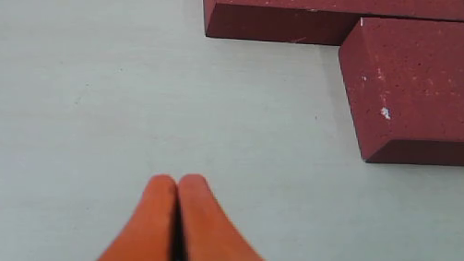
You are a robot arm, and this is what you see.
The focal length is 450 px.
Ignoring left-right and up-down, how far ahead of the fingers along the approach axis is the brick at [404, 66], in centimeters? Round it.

26 centimeters.

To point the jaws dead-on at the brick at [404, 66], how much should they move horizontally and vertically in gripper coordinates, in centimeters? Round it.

19 centimeters right and 4 centimeters down.

